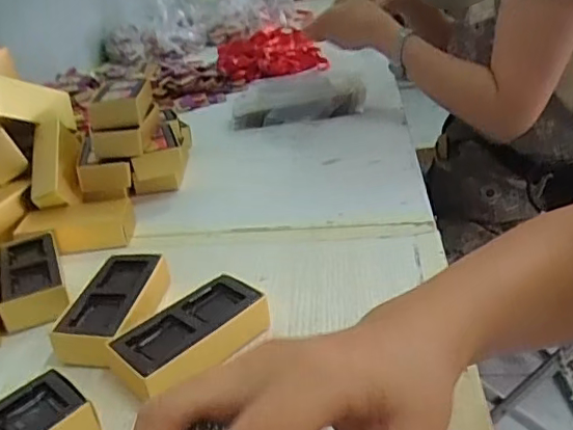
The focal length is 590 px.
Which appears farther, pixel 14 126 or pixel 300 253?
pixel 14 126

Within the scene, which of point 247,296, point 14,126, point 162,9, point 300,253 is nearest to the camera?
point 247,296

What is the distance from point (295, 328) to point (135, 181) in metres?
0.321

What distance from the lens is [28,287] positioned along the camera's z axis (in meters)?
0.513

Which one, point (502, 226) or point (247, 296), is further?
point (502, 226)

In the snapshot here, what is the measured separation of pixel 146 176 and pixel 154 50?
839 mm

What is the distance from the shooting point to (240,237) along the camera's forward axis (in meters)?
0.598

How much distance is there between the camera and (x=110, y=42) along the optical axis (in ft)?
4.959

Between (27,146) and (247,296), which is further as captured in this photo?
(27,146)

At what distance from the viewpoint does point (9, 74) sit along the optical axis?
0.707 meters

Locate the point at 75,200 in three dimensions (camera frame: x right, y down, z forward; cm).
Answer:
(-23.5, -1.6, 64.3)

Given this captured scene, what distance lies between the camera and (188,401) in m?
0.173

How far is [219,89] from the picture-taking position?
3.576 feet

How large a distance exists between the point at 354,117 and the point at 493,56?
20.8 centimetres

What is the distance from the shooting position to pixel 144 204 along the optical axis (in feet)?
2.265

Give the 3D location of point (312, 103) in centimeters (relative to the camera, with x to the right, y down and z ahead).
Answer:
(4.0, -17.2, 90.3)

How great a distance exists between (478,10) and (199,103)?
484 millimetres

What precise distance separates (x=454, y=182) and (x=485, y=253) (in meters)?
0.657

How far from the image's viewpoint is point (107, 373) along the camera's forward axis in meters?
0.439

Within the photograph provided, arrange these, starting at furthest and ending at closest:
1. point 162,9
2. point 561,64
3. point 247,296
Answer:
point 162,9 → point 561,64 → point 247,296

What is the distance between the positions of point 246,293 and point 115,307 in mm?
110

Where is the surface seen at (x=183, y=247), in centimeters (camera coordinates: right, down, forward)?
(-10.6, 3.4, 59.9)

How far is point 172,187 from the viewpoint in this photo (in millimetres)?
714
